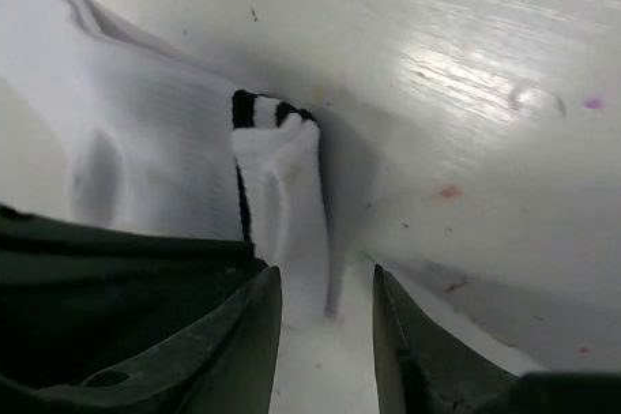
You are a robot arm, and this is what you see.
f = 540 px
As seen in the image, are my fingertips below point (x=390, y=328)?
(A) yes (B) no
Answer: (B)
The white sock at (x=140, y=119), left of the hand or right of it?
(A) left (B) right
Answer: (A)
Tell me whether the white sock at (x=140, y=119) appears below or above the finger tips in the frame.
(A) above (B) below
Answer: (A)
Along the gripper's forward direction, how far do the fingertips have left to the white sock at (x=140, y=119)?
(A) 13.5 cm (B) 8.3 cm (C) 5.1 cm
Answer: (B)
